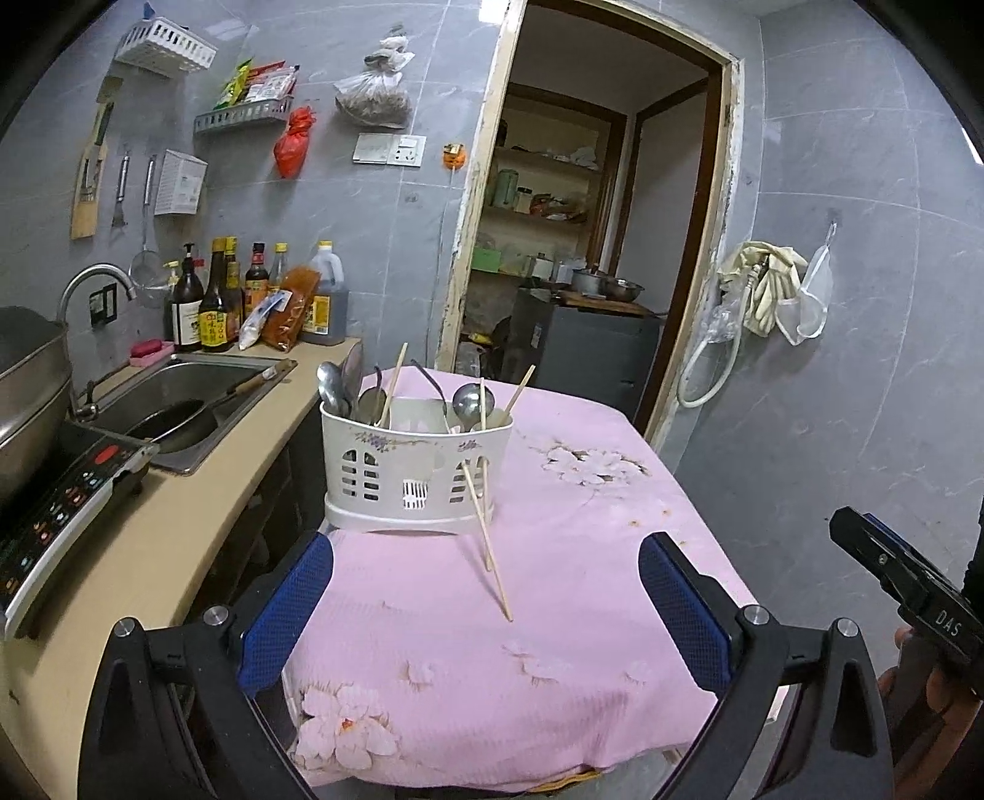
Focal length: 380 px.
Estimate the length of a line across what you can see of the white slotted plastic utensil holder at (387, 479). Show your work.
Actual size ≈ 17.7 cm
Edge pixels: (325, 466), (497, 479)
Apparent size = √((497 − 325)² + (479 − 466)²) = 172 px
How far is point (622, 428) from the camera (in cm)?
72.1
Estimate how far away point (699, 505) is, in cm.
106.1
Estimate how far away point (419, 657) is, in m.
0.245
